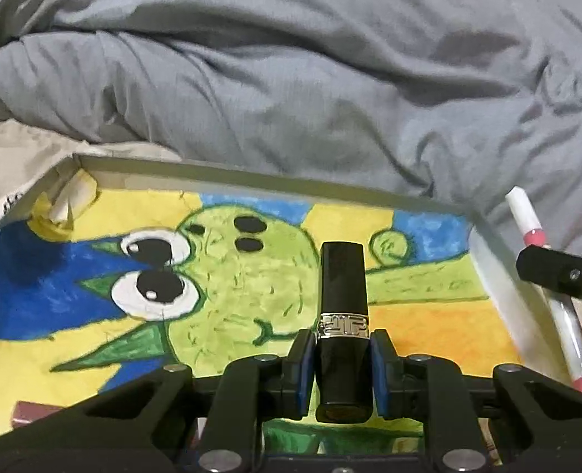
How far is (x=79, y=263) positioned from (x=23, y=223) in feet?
0.165

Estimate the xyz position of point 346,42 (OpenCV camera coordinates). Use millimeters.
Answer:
(46, -177, 350)

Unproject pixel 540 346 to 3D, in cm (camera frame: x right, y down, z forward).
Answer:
(15.9, 7.1, 22.8)

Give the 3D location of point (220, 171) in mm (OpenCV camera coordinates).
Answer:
(-58, -53, 334)

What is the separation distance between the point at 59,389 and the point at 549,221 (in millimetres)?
385

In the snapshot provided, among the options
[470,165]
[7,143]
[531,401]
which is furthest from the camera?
[7,143]

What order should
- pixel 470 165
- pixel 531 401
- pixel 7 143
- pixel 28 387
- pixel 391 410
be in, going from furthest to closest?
pixel 7 143 → pixel 470 165 → pixel 28 387 → pixel 391 410 → pixel 531 401

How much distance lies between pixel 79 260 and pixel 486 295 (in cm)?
29.6

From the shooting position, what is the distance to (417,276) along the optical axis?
0.979 feet

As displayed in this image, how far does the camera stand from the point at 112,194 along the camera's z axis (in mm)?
328

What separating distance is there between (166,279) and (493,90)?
1.081ft

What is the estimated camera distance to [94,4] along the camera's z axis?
39.8 cm

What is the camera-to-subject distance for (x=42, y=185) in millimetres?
272

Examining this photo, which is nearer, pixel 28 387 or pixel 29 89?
pixel 28 387

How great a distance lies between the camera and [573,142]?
32.4cm

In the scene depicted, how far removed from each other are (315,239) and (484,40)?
27.8 cm

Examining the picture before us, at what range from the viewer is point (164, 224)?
1.005ft

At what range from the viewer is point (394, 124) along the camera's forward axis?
1.130ft

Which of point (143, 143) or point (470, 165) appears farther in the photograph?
point (143, 143)

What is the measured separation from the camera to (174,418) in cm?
8.0

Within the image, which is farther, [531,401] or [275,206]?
[275,206]

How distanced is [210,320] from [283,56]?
0.808 ft

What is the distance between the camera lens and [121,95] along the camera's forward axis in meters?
0.390
